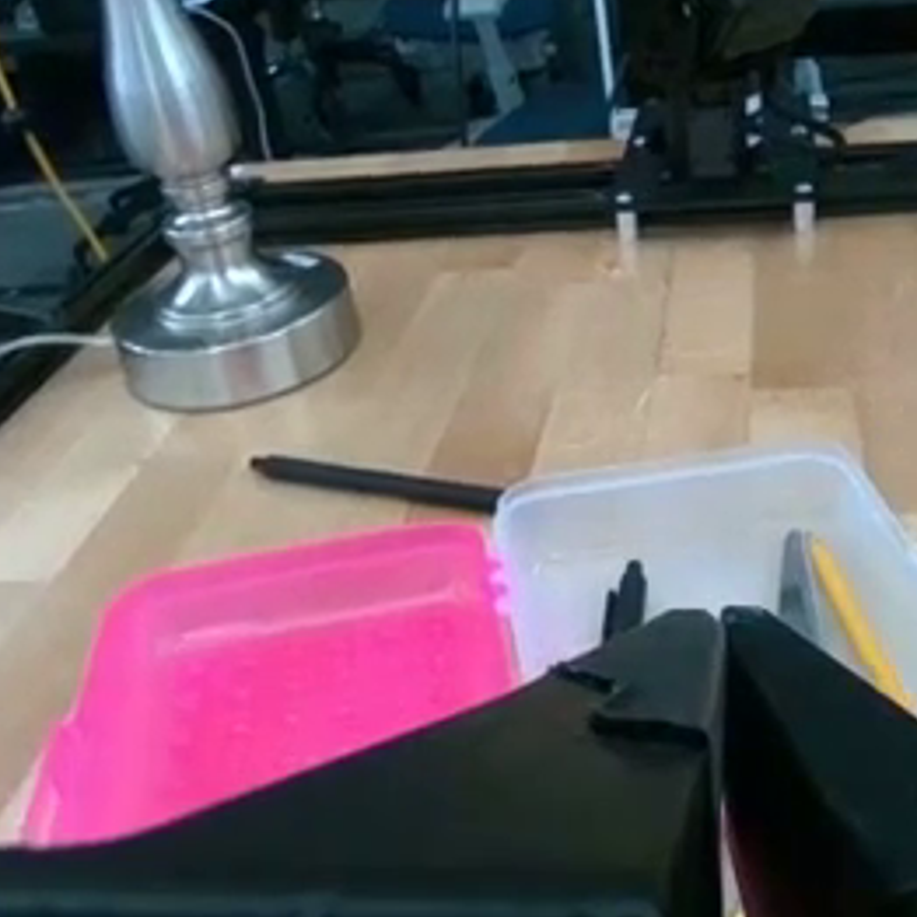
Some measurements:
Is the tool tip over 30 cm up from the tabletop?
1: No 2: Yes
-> 1
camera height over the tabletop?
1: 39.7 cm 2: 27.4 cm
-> 2
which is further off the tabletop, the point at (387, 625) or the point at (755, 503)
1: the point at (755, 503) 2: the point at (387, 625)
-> 1
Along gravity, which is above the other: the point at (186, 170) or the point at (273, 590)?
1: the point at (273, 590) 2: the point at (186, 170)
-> 2
